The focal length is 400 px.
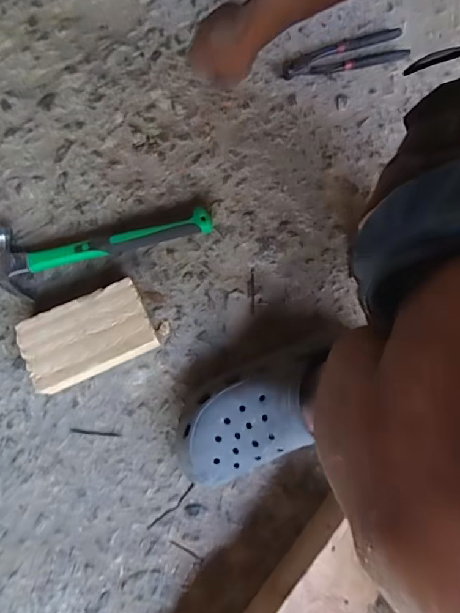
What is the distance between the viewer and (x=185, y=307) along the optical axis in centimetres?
59.7

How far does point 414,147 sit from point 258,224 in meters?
0.312

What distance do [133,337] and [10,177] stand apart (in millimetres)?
350

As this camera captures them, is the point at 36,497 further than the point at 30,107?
No

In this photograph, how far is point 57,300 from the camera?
2.000 ft

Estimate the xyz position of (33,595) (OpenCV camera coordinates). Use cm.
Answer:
(-25.6, 37.7, 52.2)

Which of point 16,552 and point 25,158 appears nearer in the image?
point 16,552

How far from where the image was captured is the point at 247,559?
1.726 feet

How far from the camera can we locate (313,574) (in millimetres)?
445

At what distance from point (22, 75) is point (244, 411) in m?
0.672

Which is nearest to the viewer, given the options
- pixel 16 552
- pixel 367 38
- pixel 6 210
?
pixel 16 552

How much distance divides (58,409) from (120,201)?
326 mm

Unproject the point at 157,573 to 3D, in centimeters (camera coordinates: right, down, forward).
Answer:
(-9.5, 35.2, 52.7)

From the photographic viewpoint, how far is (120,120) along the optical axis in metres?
0.661

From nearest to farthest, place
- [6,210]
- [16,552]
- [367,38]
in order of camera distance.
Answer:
[16,552]
[6,210]
[367,38]

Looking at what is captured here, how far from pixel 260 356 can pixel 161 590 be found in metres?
0.333

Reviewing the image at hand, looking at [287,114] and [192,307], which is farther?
[287,114]

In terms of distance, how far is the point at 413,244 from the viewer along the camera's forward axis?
18.8cm

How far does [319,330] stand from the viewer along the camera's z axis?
586mm

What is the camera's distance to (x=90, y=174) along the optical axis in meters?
0.644

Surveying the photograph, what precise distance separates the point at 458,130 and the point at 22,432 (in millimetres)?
619

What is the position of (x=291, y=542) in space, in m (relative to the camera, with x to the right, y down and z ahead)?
(0.081, 0.313, 0.530)

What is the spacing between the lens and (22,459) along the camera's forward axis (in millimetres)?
550
